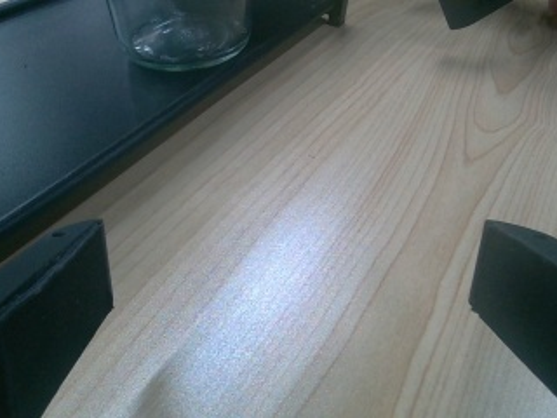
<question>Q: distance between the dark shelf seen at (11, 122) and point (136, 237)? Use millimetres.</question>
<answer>Approx. 94 millimetres.</answer>
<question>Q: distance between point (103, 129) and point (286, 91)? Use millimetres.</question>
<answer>Approx. 106 millimetres.</answer>
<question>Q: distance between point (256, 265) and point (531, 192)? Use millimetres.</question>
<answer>Approx. 126 millimetres.</answer>
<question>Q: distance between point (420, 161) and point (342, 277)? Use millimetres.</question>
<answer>Approx. 79 millimetres.</answer>
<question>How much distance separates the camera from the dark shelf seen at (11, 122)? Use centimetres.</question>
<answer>Approx. 17.7 centimetres.</answer>
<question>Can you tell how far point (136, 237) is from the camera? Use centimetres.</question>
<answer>Approx. 15.1 centimetres.</answer>
